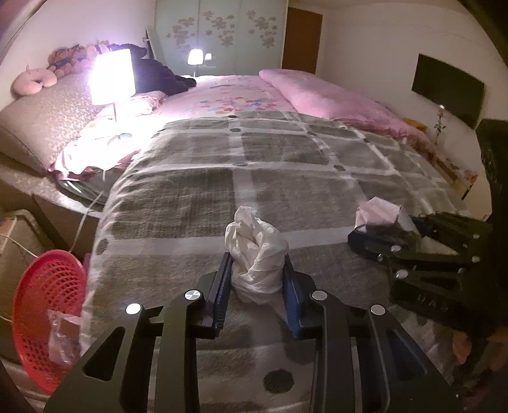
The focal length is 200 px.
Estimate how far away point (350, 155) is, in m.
0.264
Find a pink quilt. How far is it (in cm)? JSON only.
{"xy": [314, 96], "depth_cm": 70.5}
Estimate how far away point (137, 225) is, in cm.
14.1
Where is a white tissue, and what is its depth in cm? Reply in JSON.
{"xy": [256, 246], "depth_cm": 11.4}
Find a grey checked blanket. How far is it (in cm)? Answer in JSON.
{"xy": [305, 172], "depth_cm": 21.4}
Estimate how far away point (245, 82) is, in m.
1.416
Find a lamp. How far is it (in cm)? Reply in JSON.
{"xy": [194, 59], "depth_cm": 161.8}
